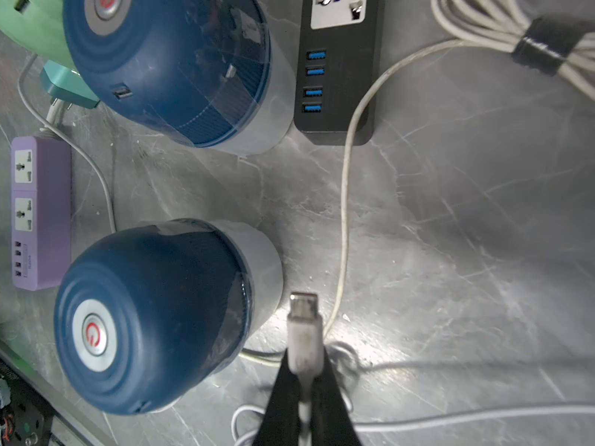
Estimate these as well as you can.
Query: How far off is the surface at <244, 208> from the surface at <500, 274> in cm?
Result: 19 centimeters.
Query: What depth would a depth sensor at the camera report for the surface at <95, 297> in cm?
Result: 11 centimeters.
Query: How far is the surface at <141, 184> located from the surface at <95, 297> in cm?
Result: 18 centimeters.
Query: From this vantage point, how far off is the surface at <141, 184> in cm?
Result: 26 centimeters.
